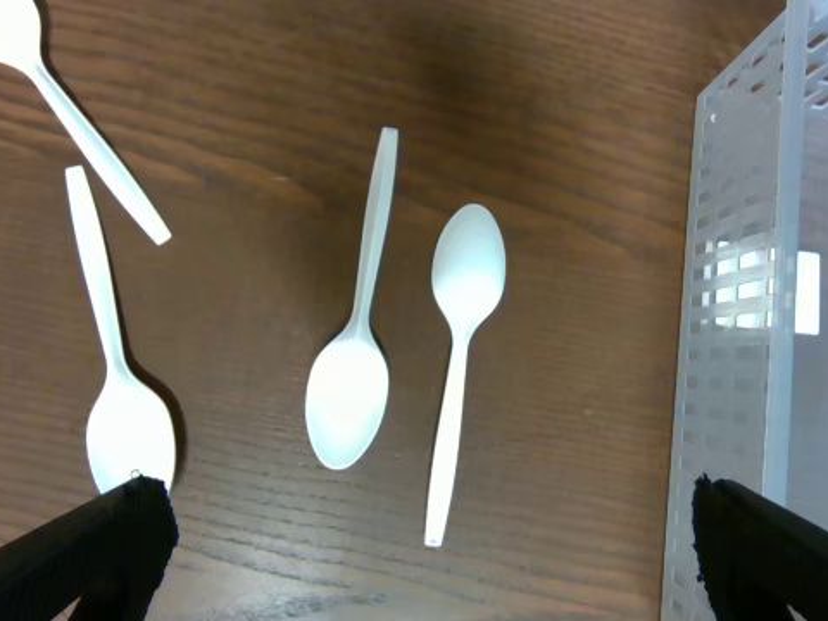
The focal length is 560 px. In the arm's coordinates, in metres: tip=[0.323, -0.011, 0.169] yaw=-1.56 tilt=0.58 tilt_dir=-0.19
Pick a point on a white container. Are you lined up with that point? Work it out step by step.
White container: pixel (827, 414)
Where the gripper would land: (376, 423)
Gap right in the image ≈ 0.243 m
Gap up in the image ≈ 0.005 m
Image right, in the arm's axes = (cos(yaw), sin(yaw)) = (cos(-1.56), sin(-1.56)) = (0.011, -1.000)
Image up, in the arm's axes = (-sin(yaw), cos(yaw)) = (1.000, 0.011)
Move = gap right × image right + gap up × image up = 0.243 × (0.011, -1.000) + 0.005 × (1.000, 0.011) = (0.008, -0.243) m
Goal = tip + move = (0.323, -0.011) + (0.008, -0.243) = (0.331, -0.254) m
Length of the move = √(0.008² + (-0.243)²) = 0.243 m
Lined up (within 0.02 m)? 0.243 ≥ 0.02, so no
